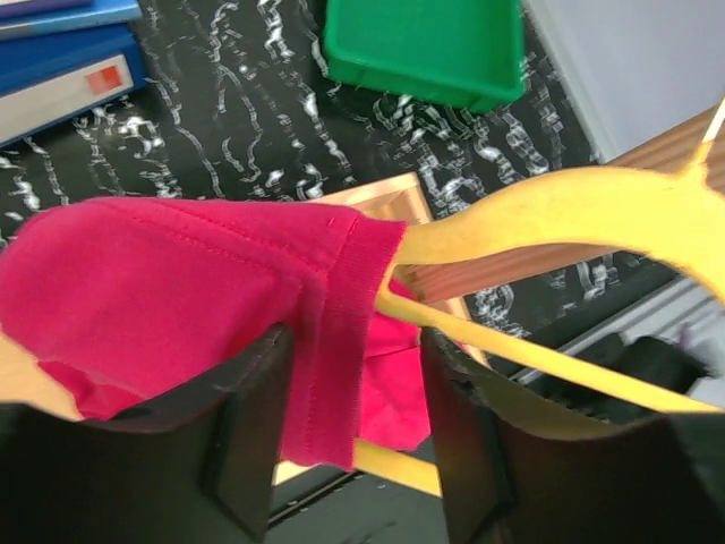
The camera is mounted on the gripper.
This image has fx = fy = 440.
- the point at (654, 345) depth: 44 centimeters
- nearer of the point at (290, 279) and the point at (604, 66): The point at (290, 279)
- the point at (265, 243) depth value: 14 centimeters
